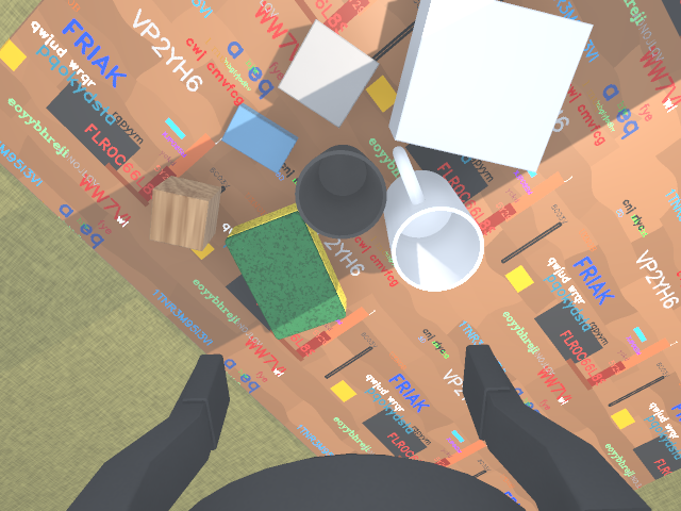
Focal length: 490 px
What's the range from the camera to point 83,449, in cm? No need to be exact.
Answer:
158 cm
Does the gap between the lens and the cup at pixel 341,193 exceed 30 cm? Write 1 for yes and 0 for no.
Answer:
1
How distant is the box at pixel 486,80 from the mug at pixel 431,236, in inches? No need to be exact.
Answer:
6 in
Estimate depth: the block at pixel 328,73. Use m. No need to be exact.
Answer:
0.35 m
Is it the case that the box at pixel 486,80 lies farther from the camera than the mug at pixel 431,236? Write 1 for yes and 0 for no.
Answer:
0
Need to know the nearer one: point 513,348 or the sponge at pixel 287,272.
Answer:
The sponge at pixel 287,272
